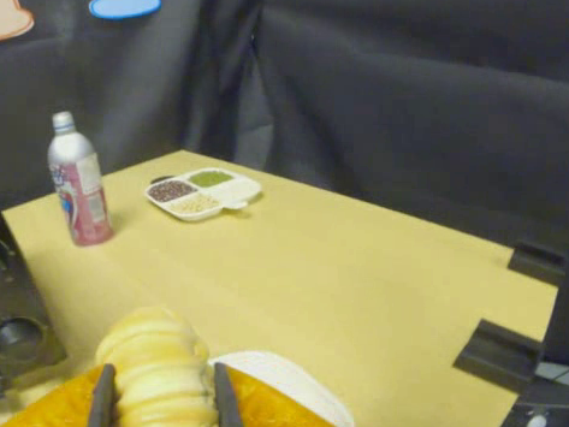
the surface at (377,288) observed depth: 39.1 centimetres
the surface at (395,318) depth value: 35.0 centimetres
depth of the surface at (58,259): 43.4 centimetres
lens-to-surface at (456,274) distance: 40.5 centimetres
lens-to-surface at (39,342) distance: 22.4 centimetres
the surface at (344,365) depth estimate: 30.1 centimetres
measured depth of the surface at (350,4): 73.2 centimetres
